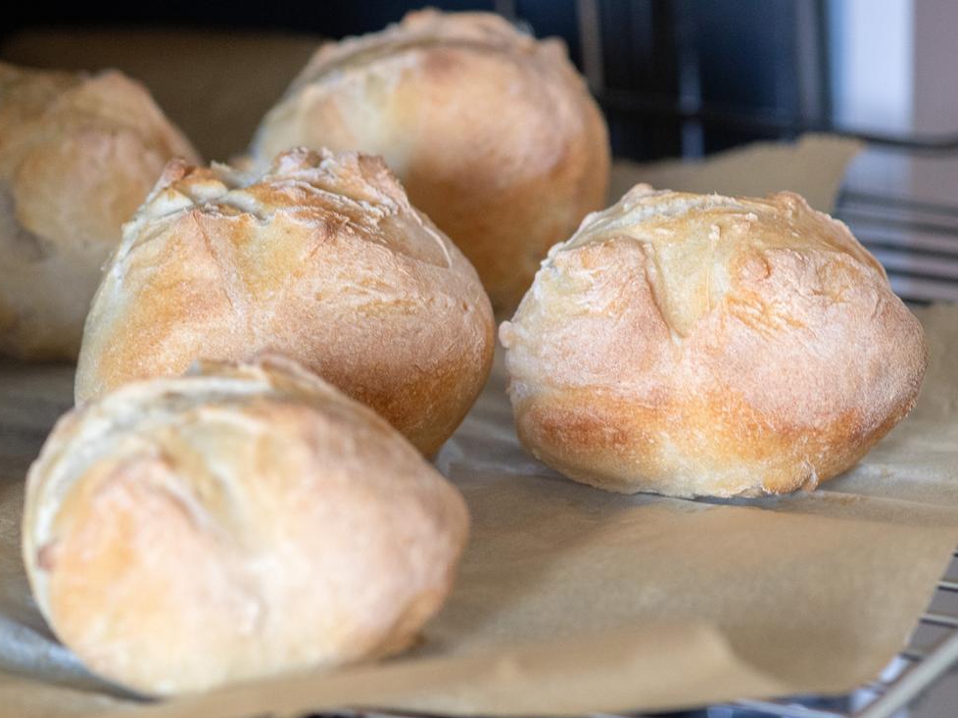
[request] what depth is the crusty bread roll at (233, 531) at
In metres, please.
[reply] 0.506 m
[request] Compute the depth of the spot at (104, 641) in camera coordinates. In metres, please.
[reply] 0.513 m
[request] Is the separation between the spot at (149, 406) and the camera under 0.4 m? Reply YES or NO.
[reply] NO
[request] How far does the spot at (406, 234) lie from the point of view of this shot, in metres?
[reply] 0.636 m
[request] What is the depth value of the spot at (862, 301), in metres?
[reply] 0.611 m
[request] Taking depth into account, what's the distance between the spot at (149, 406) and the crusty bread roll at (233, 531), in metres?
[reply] 0.046 m
